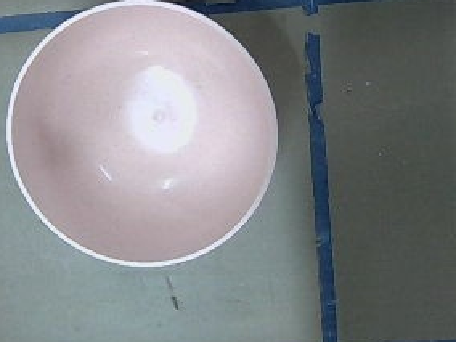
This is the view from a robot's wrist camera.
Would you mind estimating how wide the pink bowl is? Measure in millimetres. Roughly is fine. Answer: Close to 148 millimeters.
